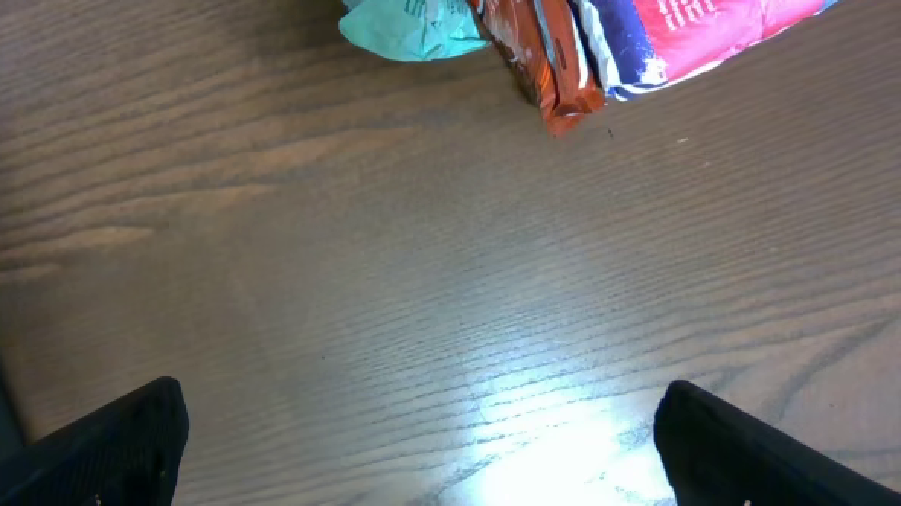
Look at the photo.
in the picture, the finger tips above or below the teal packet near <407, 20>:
below
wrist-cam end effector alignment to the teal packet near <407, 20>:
0cm left, then 6cm up
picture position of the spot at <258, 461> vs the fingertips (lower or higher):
lower
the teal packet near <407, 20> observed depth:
22cm
